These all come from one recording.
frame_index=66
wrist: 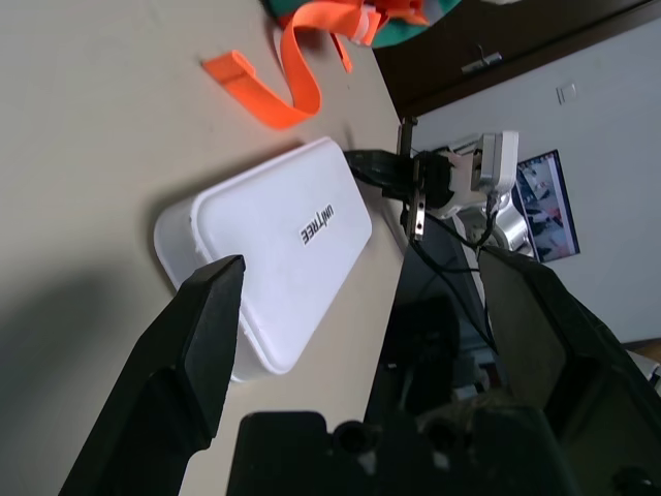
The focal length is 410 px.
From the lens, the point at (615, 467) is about 0.066 meters away.
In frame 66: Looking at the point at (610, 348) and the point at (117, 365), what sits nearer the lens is the point at (610, 348).
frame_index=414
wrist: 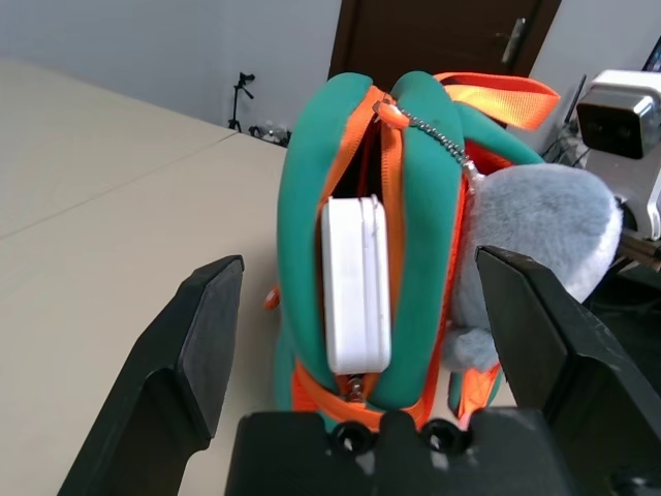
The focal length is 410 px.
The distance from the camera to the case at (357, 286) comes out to 0.187 meters.
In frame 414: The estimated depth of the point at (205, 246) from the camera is 0.463 meters.
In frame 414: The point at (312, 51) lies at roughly 2.291 meters from the camera.
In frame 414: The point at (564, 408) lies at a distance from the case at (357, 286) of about 0.115 meters.
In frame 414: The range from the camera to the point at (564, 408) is 0.078 meters.
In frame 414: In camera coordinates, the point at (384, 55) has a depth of 2.187 meters.
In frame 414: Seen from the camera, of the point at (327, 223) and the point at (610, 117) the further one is the point at (610, 117).
